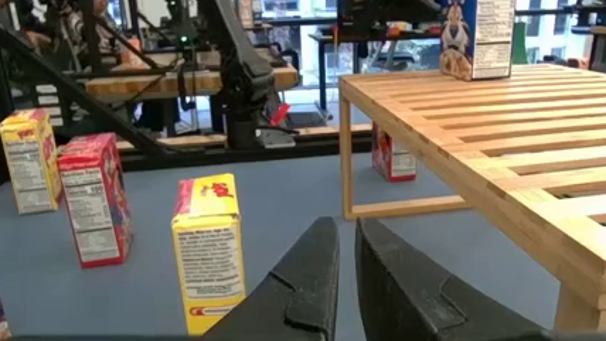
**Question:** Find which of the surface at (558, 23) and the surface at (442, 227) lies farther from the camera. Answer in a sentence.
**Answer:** I'd go with the surface at (558, 23).

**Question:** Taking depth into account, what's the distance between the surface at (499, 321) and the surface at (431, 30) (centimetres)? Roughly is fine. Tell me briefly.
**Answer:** 50 centimeters

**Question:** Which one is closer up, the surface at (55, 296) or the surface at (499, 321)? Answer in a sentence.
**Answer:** The nearer one is the surface at (499, 321).

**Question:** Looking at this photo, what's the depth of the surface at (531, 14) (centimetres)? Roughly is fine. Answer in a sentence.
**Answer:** The surface at (531, 14) sits about 432 centimeters away.

